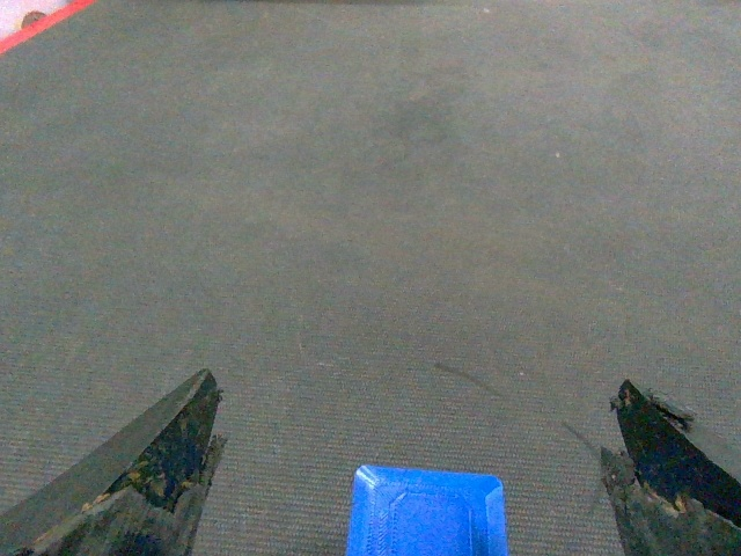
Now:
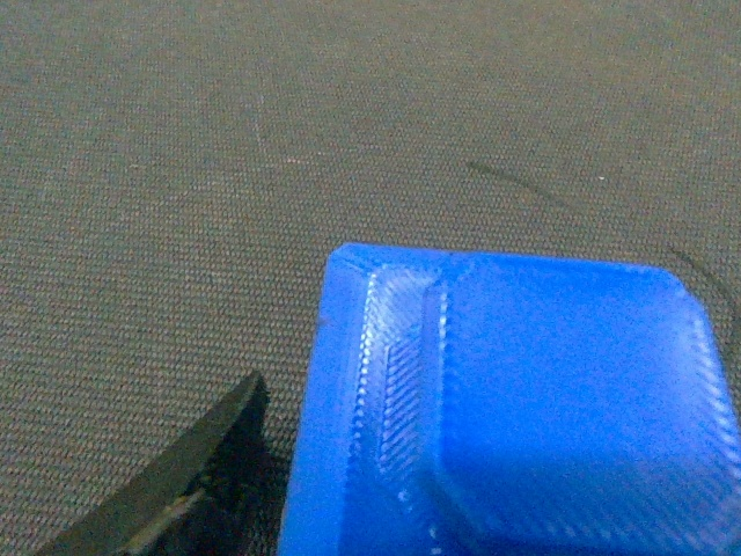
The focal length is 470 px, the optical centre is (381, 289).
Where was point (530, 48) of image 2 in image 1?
[478, 274]
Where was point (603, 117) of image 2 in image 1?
[524, 327]
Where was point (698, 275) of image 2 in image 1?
[581, 442]
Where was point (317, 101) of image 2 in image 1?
[338, 318]
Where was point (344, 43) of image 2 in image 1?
[354, 273]
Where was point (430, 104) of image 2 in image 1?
[411, 320]
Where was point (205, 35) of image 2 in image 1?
[262, 268]
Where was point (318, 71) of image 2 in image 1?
[338, 295]
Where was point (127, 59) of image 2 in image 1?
[212, 287]
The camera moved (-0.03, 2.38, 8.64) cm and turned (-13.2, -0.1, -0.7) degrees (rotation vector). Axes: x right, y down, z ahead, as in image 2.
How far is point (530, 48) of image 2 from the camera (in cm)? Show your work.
In image 1: (478, 274)
Lens distortion: small
Corrected for the turn = (478, 274) rotated by (13.2, 0.1, 0.7) degrees = (483, 164)
Disparity in y = 164 - 48 = 116 px
Pixels from centre = 164 - 289 = -125 px
Depth = (focal length · move down - pixels from centre · move ahead) / disparity = (470 · 2.38 - (-125) · 8.64) / 116 = (1118.6 - (-1080)) / 116 = 2198.6 / 116 = 19.0 cm
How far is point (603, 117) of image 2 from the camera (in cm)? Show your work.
In image 1: (524, 327)
Lens distortion: small
Corrected for the turn = (524, 327) rotated by (13.2, 0.1, 0.7) degrees = (526, 220)
Disparity in y = 220 - 117 = 103 px
Pixels from centre = 220 - 289 = -69 px
Depth = (focal length · move down - pixels from centre · move ahead) / disparity = (470 · 2.38 - (-69) · 8.64) / 103 = (1118.6 - (-596.16)) / 103 = 1714.76 / 103 = 16.6 cm
